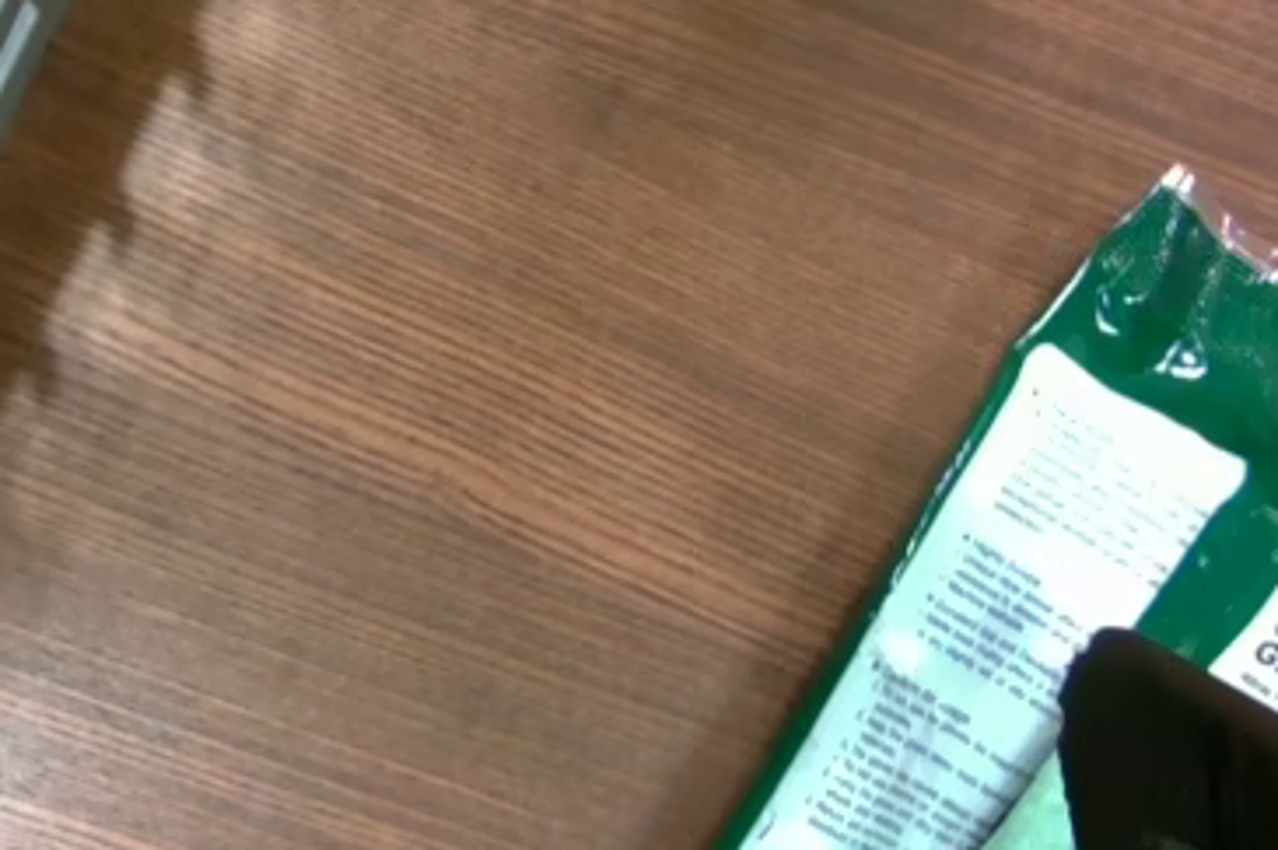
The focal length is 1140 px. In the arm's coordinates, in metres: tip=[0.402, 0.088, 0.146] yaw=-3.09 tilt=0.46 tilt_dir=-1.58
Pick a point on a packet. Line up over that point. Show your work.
Packet: pixel (1227, 456)
Going straight down, the gripper lands at: (450, 456)
Gap right in the image ≈ 0.169 m
Gap up in the image ≈ 0.001 m
Image right, in the arm's axes = (cos(yaw), sin(yaw)) = (cos(-3.09), sin(-3.09)) = (-0.999, -0.052)
Image up, in the arm's axes = (-sin(yaw), cos(yaw)) = (0.052, -0.999)
Move = gap right × image right + gap up × image up = 0.169 × (-0.999, -0.052) + 0.001 × (0.052, -0.999) = (-0.169, -0.010) m
Target = tip + move = (0.402, 0.088) + (-0.169, -0.010) = (0.233, 0.078) m
Distance to move = √((-0.169)² + (-0.010)²) = 0.169 m
Lined up before the move (within 0.02 m)? 0.169 ≥ 0.02, so no
